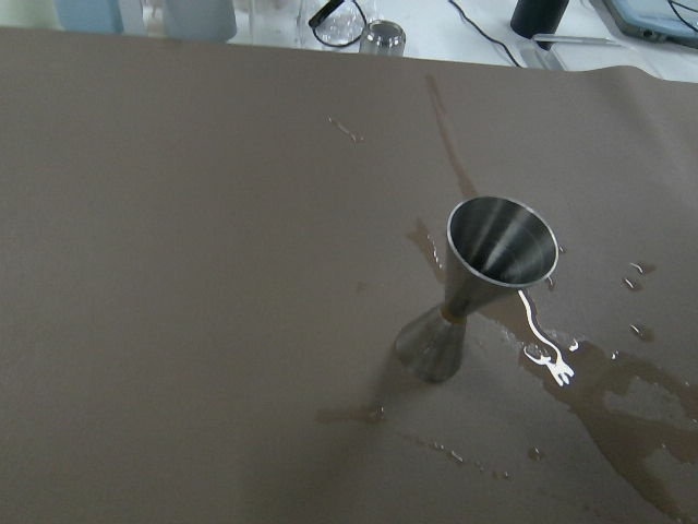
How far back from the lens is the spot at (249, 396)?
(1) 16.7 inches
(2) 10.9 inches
2
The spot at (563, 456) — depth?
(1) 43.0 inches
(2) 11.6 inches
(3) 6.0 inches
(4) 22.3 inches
2
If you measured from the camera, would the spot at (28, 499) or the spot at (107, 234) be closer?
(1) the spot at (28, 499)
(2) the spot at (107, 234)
1
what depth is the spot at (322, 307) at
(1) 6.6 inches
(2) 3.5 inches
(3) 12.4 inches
3
